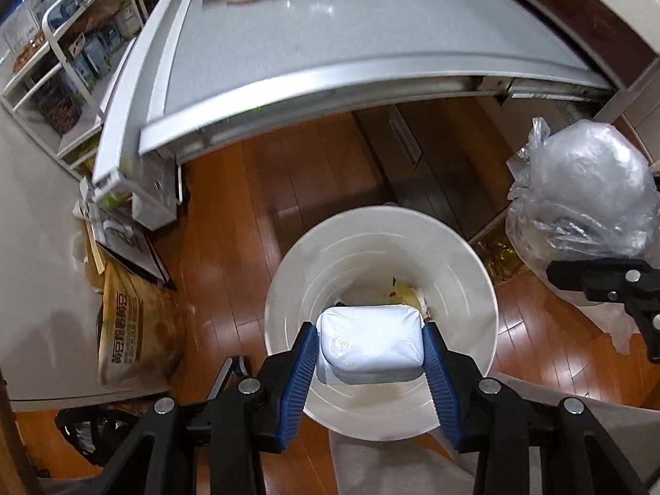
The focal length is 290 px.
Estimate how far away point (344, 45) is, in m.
0.138
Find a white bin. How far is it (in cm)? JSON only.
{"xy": [294, 285], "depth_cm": 35.5}
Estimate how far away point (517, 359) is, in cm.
81.3
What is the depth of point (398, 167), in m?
0.748
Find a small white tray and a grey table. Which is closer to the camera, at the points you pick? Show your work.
Small white tray: pixel (370, 349), depth ≈ 11.0 cm
Grey table: pixel (370, 47), depth ≈ 13.9 cm
Compare the depths: 11.0 < 13.9
Answer: small white tray
